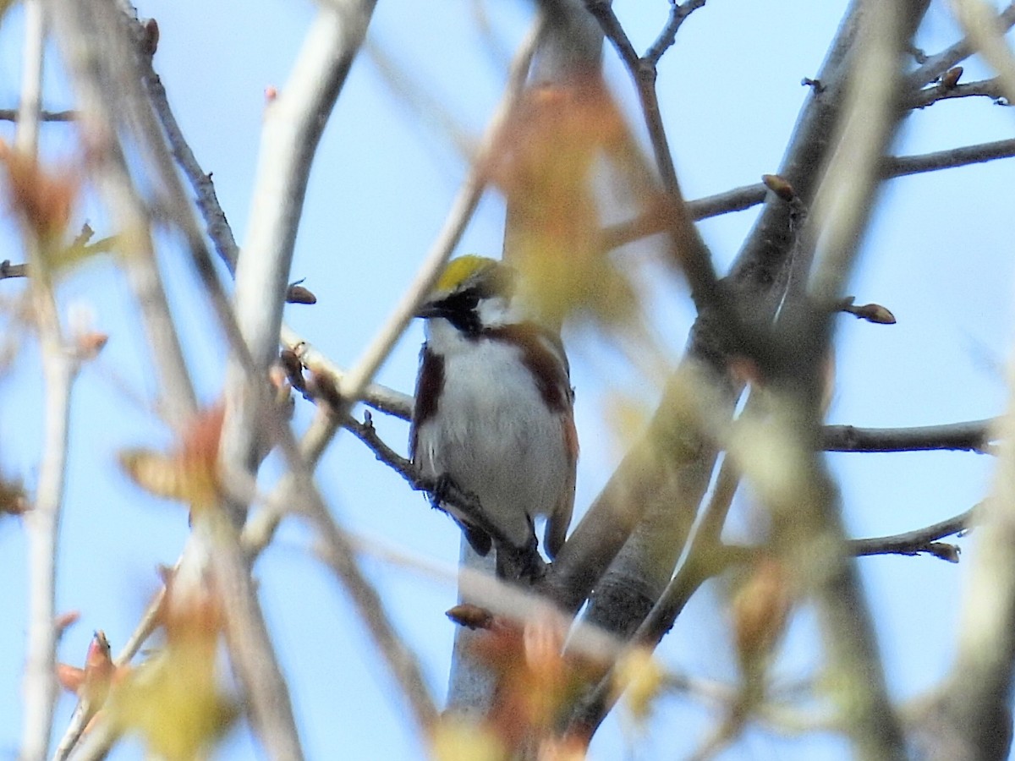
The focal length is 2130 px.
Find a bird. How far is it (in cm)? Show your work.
Pixel: (494, 413)
Edge pixels: (467, 254), (524, 577)
Size in pixels = √((524 - 467)² + (577 - 254)²) = 328 px
True size ≈ 9.8 cm
Depth = focal length × true size / size in pixels = 2130 × 9.8 / 328 = 63.6 cm
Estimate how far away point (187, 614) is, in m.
0.32
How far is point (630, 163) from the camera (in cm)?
31.3
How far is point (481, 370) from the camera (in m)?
0.63
